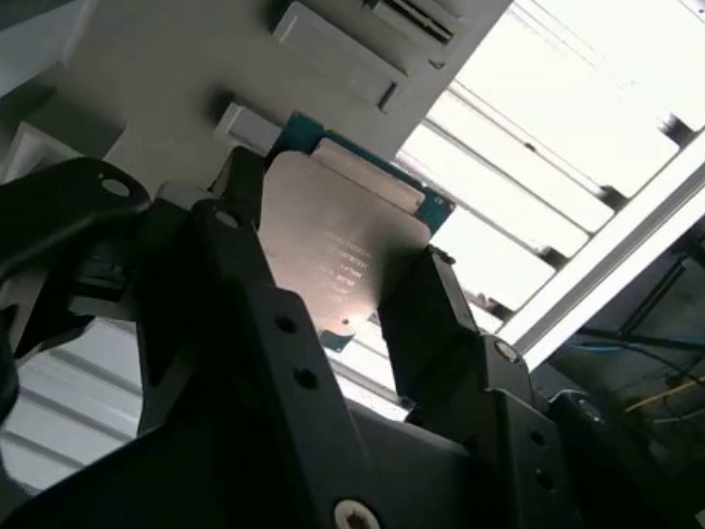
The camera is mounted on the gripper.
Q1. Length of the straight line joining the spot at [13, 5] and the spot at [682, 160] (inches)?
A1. About 11.3 inches, straight-line.

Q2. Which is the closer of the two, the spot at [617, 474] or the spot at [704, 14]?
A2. The spot at [617, 474], it seems.

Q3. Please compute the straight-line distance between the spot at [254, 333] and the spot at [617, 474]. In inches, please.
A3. That's roughly 2.5 inches.

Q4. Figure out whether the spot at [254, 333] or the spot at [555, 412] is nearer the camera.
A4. The spot at [254, 333], I think.

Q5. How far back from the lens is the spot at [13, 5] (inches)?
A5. 7.3 inches, roughly.

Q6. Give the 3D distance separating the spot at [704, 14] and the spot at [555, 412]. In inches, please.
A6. 9.0 inches

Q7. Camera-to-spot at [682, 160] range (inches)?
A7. Its depth is about 11.7 inches.

